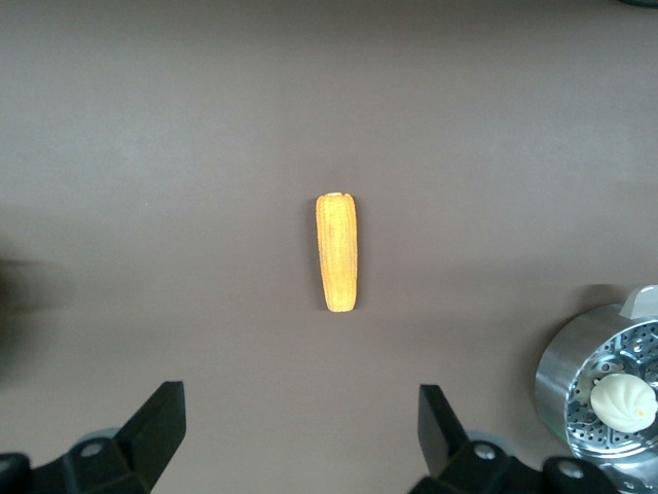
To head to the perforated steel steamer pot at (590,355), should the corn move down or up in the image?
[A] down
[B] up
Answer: A
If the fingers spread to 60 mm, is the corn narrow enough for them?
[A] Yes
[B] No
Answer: A
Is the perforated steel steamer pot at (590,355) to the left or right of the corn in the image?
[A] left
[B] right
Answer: B
